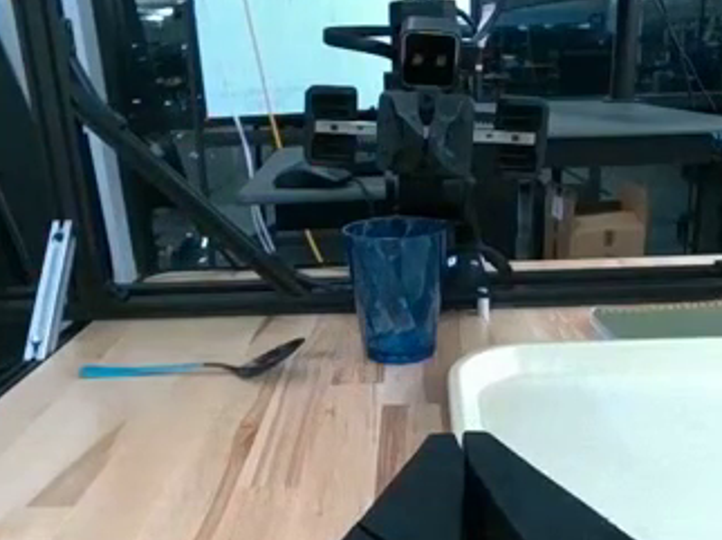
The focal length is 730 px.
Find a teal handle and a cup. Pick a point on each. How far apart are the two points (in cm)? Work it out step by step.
Teal handle: at (97, 370), depth ≈ 62.9 cm
Cup: at (400, 243), depth ≈ 58.1 cm
Offset in the image plane ≈ 28.2 cm
Depth offset = 62.9 − 58.1 = 4.8 cm
Distance = √(offset in the image plane² + depth offset²) = √(28.2² + 4.8²) = 28.6 cm
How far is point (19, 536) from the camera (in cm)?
41.0
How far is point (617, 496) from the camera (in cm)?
42.5
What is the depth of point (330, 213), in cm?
108.8
